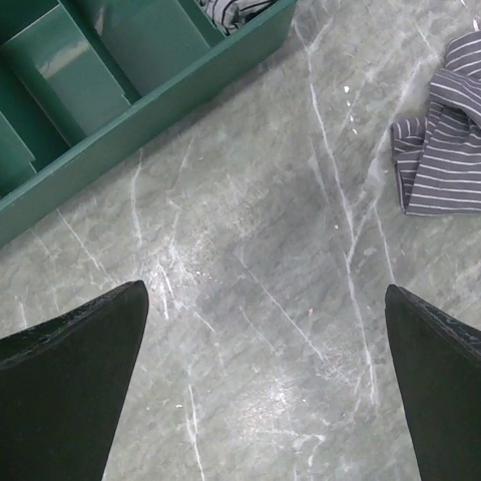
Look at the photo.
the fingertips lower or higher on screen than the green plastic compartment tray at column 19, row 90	lower
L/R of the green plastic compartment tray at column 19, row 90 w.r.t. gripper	left
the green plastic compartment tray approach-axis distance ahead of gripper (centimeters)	16.9
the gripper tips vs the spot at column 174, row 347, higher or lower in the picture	higher
